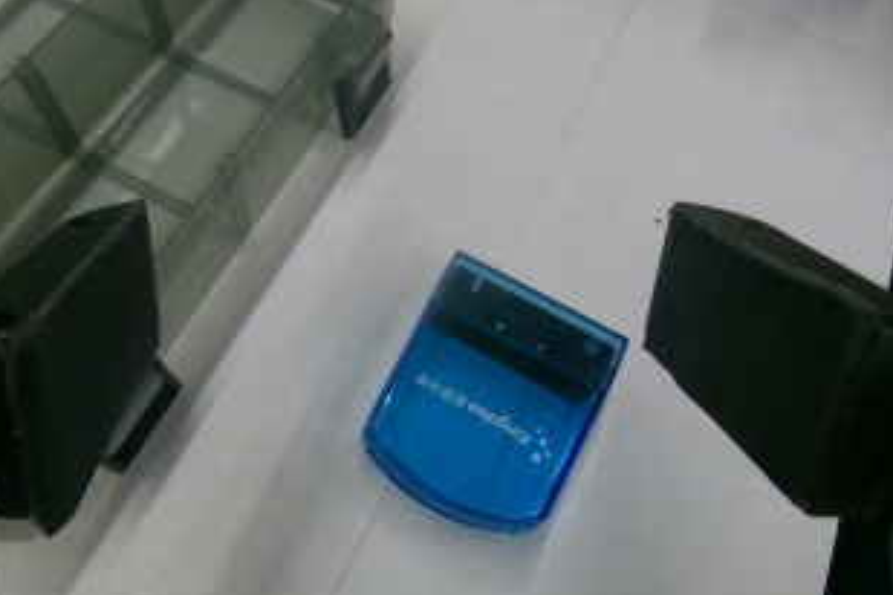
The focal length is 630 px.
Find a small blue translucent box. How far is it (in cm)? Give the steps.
Position in the image: (498, 385)
Edges: (436, 509), (544, 298)
Size in the image = √((544 - 436)² + (509 - 298)²) = 237 px
Actual size ≈ 6.0 cm
Distance from the camera = focal length · actual size / size in the image = 630 · 6.0 / 237 = 15.9 cm
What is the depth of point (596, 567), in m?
0.158
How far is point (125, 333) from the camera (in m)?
0.090
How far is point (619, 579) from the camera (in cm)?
15.7
